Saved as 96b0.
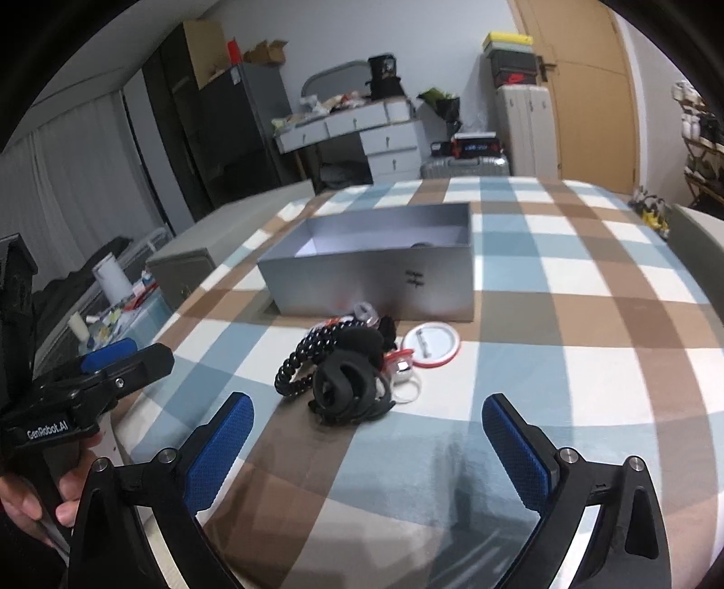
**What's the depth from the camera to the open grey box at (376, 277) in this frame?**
around 20.1 centimeters

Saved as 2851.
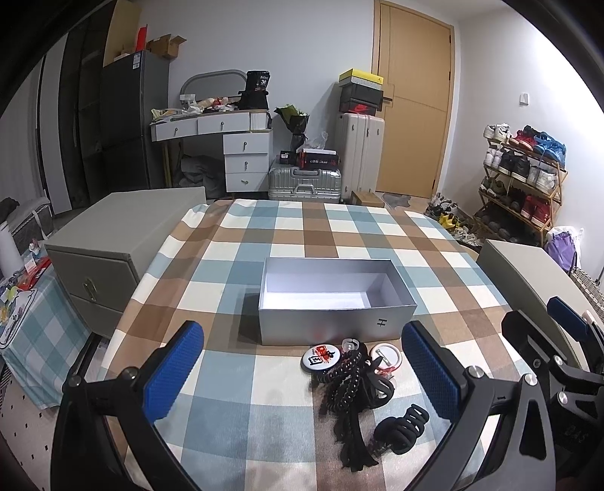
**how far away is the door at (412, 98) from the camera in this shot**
around 163.7 centimeters

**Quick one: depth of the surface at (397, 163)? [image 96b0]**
around 151.4 centimeters

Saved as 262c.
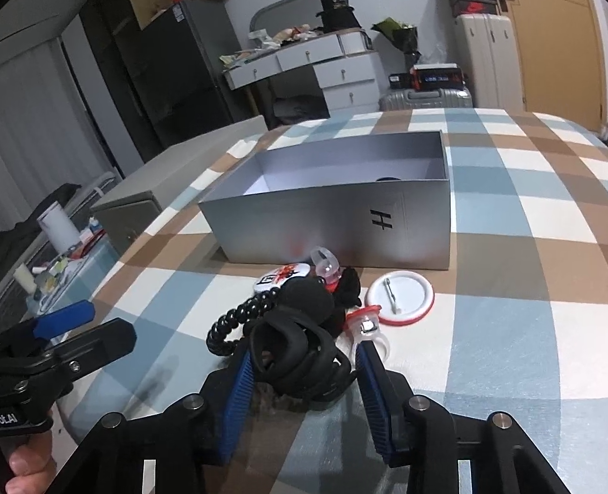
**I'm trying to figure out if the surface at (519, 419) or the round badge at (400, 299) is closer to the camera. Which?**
the surface at (519, 419)

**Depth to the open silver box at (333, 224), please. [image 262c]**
around 18.0 centimeters

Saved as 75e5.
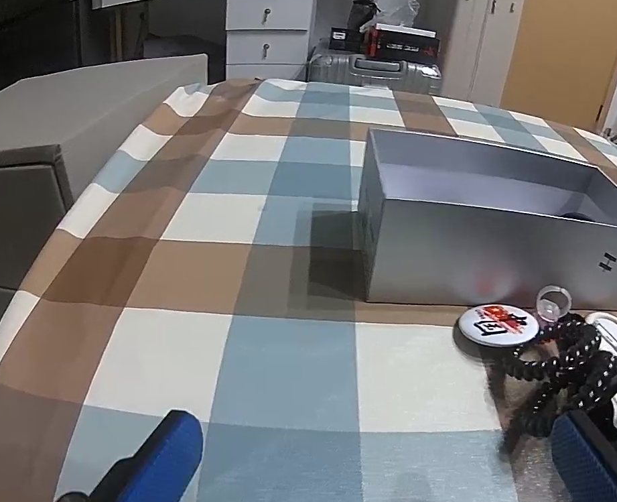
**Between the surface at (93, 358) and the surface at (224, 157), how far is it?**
around 22.9 centimeters

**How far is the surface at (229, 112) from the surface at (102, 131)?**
around 15.7 centimeters

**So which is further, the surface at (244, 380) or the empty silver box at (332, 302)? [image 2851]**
the empty silver box at (332, 302)

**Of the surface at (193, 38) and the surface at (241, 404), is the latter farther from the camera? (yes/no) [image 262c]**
no

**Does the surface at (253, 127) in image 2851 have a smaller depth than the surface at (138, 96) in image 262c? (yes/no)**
yes

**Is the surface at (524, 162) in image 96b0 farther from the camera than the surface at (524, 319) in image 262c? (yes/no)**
yes

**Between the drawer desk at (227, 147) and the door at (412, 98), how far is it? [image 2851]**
around 174.2 centimeters

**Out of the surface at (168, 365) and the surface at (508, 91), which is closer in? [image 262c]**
the surface at (168, 365)

